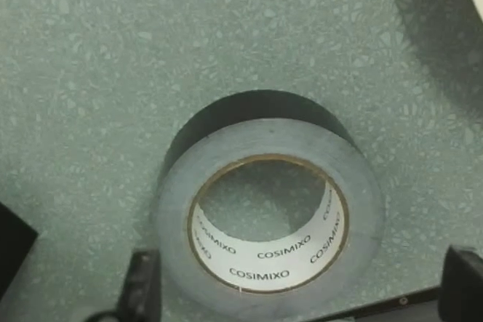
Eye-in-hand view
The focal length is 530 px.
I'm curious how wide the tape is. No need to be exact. Approximately 11 centimeters.
